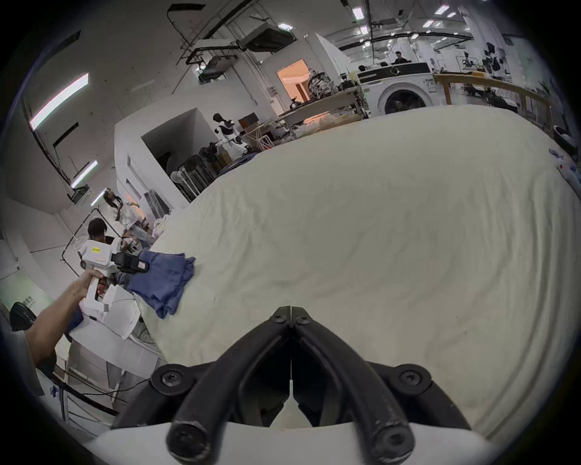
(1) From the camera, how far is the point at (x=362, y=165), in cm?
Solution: 36.4 cm
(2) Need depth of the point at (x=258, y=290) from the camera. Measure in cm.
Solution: 25.4 cm
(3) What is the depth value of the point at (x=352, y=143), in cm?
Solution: 50.5 cm
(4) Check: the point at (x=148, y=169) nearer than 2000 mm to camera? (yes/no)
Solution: no
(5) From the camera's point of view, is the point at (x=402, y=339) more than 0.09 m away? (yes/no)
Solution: yes
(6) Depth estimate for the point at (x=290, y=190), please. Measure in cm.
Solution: 43.7 cm
